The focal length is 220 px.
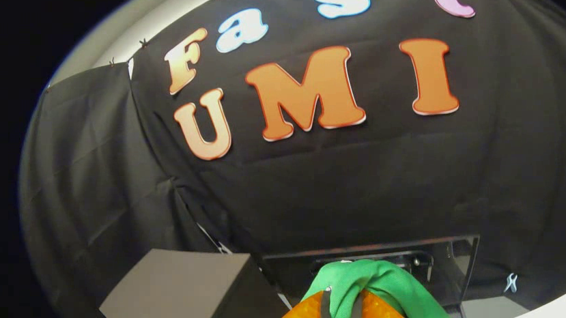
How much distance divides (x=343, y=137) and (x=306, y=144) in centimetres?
14.1

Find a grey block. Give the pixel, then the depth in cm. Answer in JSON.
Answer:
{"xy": [178, 295], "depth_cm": 33.0}

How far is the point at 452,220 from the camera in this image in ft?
2.209

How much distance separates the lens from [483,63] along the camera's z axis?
0.471 meters

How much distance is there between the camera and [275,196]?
97.1 centimetres

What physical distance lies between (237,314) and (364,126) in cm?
71.6

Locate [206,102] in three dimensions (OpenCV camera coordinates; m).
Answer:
(-0.355, -0.303, 0.946)

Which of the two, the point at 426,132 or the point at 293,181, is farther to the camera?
the point at 293,181

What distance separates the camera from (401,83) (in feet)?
2.061

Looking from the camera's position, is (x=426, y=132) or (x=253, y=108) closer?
(x=426, y=132)

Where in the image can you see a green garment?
[401,295]

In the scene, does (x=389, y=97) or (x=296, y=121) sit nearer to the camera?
(x=389, y=97)

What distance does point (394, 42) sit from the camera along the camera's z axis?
593 millimetres

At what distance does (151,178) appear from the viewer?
1081 millimetres

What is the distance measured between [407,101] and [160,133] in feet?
3.916

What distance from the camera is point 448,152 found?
0.622m

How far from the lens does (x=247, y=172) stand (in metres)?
0.985

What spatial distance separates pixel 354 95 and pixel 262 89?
34.3 centimetres

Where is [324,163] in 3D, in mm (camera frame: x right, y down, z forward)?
(154, 18, 828)
